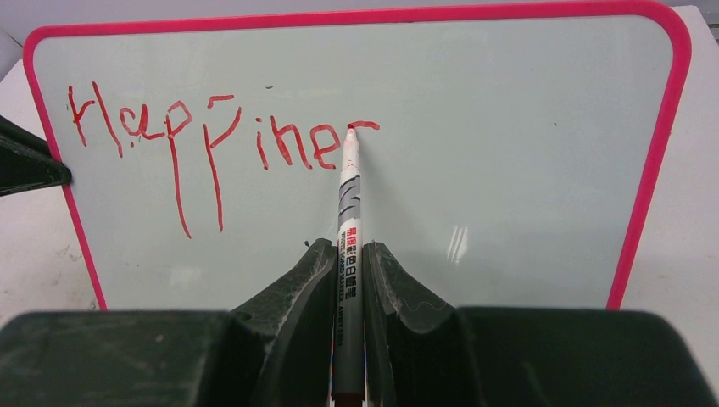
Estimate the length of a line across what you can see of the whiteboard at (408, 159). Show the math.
Real size ≈ 33.3 cm
Opposite edges: (70, 169), (662, 152)
Apparent size = √((662 − 70)² + (169 − 152)²) = 592 px
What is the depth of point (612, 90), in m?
0.163
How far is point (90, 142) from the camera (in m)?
0.227
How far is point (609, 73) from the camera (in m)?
0.162
